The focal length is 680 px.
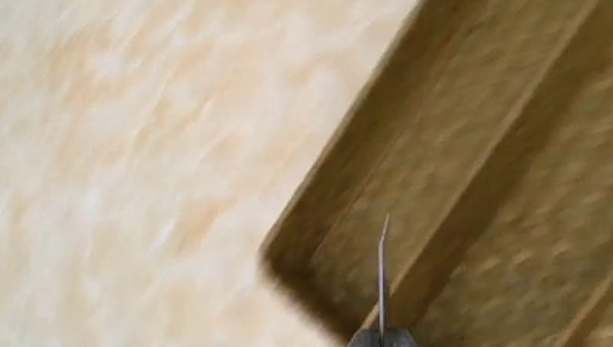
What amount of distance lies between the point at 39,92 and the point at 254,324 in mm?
309

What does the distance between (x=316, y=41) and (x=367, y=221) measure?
13.6cm

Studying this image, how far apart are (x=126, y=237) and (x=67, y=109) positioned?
0.136m

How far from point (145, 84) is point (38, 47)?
0.463 feet

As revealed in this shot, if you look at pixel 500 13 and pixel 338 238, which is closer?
pixel 500 13

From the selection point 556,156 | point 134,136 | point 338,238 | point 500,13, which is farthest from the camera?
point 134,136

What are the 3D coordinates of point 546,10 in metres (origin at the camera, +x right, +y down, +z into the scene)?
(0.143, -0.097, 0.394)

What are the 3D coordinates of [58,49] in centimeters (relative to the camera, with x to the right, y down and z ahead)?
(-21.0, -10.5, 62.9)

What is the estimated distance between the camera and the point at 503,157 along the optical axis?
349 mm

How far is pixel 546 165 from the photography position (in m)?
0.373

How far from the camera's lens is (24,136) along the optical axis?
632mm

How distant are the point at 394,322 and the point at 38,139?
1.257ft

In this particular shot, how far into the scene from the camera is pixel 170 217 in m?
0.523

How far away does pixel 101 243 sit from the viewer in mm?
556

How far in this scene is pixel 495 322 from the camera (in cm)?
37.0

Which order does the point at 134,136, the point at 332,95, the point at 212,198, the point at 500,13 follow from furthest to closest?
the point at 134,136 → the point at 212,198 → the point at 332,95 → the point at 500,13

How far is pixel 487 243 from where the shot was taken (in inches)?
15.07

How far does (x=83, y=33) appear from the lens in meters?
0.615

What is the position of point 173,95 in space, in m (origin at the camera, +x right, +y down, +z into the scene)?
(-0.099, -0.058, 0.545)

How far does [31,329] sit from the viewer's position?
0.581 meters

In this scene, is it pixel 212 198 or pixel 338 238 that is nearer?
pixel 338 238

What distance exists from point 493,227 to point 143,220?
27.8 cm

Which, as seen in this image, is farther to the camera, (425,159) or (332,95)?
(332,95)
